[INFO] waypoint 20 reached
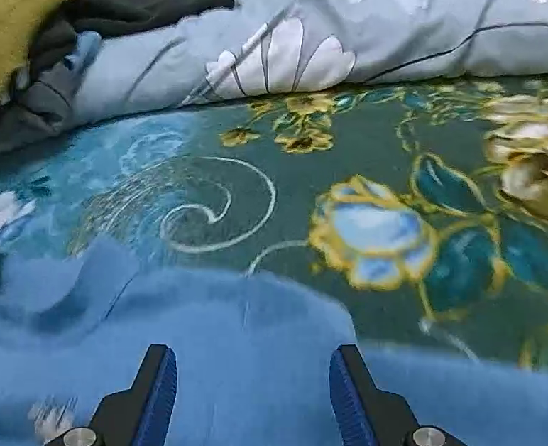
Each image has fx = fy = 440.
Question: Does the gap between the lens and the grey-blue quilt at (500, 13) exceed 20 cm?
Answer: Yes.

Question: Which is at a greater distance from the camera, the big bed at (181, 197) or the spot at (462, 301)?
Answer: The big bed at (181, 197).

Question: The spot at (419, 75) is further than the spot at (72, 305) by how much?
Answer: 11.4 cm.

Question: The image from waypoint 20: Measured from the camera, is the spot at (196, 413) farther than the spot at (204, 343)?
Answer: No.

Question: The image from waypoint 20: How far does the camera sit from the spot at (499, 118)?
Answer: 30.0 cm.

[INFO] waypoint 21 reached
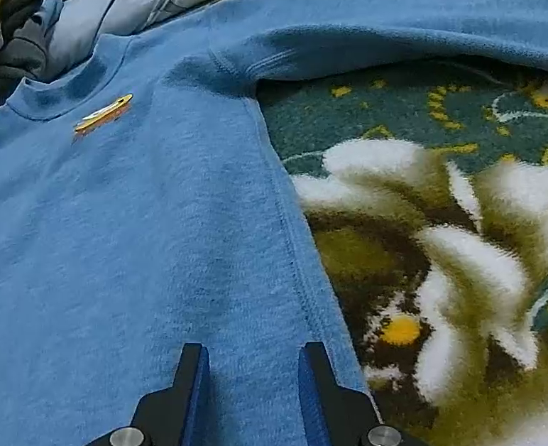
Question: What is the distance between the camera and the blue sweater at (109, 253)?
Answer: 19.3 cm.

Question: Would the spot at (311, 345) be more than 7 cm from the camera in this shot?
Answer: Yes.

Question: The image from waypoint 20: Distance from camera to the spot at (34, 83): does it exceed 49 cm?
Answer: No.

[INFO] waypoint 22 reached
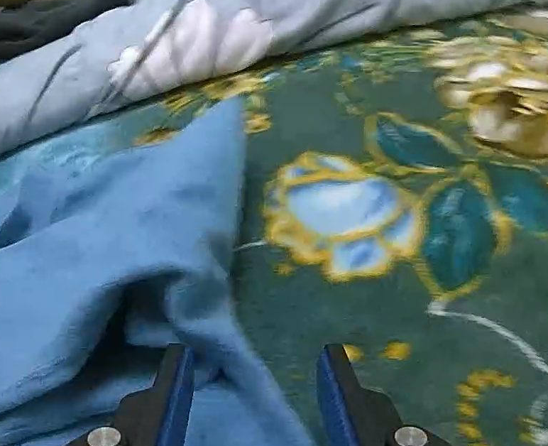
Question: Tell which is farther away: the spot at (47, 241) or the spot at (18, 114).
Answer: The spot at (18, 114).

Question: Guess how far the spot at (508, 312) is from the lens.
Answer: 15.2 cm.

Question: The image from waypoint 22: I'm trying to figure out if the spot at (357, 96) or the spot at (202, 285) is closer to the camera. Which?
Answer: The spot at (202, 285).

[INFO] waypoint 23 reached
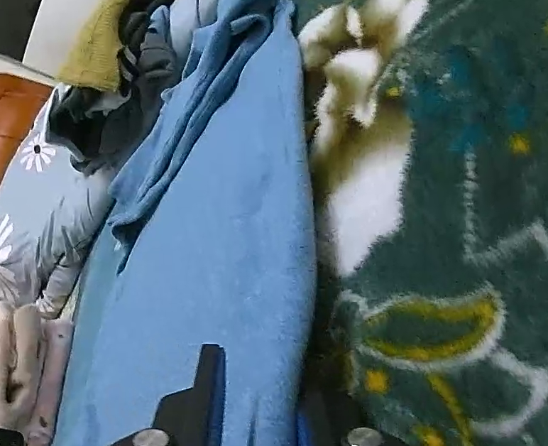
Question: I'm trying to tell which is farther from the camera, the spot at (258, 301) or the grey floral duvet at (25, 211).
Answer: The grey floral duvet at (25, 211).

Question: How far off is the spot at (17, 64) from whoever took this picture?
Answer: 188.2 cm.

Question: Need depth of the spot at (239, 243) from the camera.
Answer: 19.0 cm.

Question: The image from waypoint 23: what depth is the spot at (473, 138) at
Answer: 10.2 cm.

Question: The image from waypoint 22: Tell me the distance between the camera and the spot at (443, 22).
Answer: 31.9 cm.

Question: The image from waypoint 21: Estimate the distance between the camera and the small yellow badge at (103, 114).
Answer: 25.6 cm.

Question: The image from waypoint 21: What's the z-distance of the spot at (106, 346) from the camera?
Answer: 15.9 cm.

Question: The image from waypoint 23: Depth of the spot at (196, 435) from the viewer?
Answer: 8.1 cm.

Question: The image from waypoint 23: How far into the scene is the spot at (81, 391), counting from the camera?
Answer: 48.8 cm.

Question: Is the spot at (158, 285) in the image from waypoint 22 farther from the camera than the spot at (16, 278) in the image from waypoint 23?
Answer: No.

